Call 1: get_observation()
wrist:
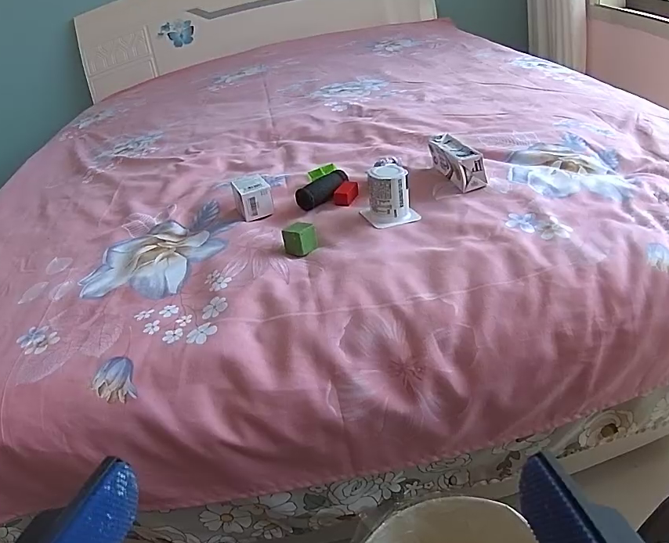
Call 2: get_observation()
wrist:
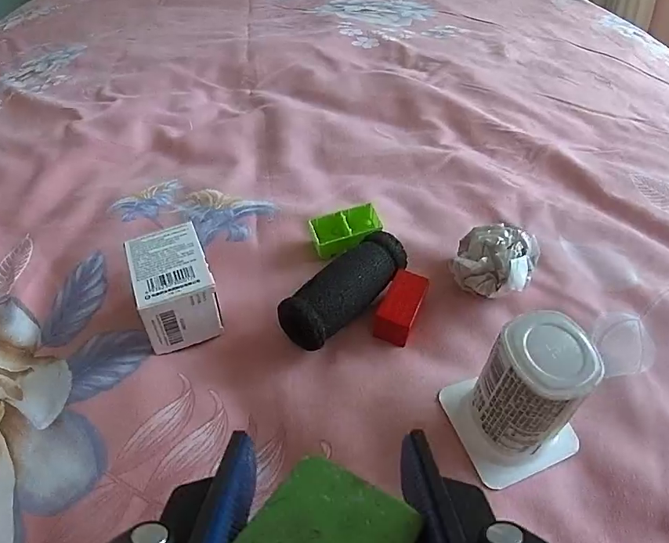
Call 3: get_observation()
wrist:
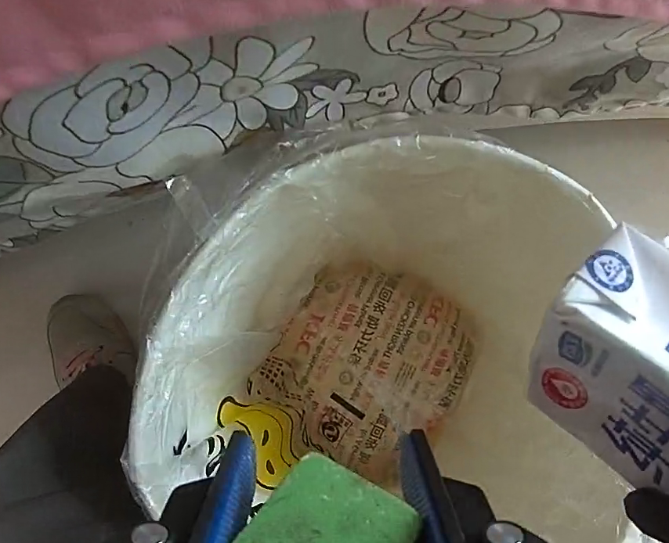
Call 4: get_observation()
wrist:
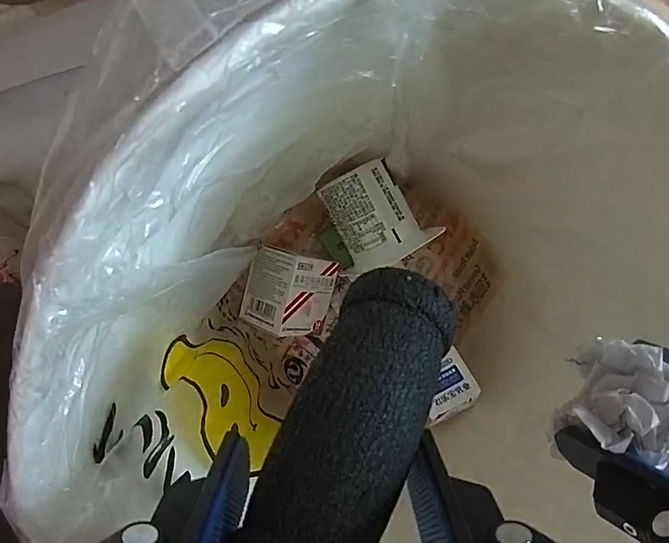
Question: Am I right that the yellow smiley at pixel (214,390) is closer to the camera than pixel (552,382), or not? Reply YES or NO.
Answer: YES.

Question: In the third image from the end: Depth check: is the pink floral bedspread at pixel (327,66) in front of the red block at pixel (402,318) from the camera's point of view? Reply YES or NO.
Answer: NO.

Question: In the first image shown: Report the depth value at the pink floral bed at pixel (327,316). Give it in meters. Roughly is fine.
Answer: 0.47

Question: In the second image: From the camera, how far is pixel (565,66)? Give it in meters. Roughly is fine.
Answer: 0.59

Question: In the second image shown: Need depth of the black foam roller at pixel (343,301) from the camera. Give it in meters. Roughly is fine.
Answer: 0.26

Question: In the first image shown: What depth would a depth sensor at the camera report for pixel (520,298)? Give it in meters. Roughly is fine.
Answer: 0.46

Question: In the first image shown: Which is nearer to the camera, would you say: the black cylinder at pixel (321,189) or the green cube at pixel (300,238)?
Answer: green cube

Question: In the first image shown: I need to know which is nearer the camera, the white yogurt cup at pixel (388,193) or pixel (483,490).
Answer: white yogurt cup at pixel (388,193)

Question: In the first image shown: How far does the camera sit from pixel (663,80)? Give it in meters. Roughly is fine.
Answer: 1.50

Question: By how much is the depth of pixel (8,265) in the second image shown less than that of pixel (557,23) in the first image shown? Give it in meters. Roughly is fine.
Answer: 1.63

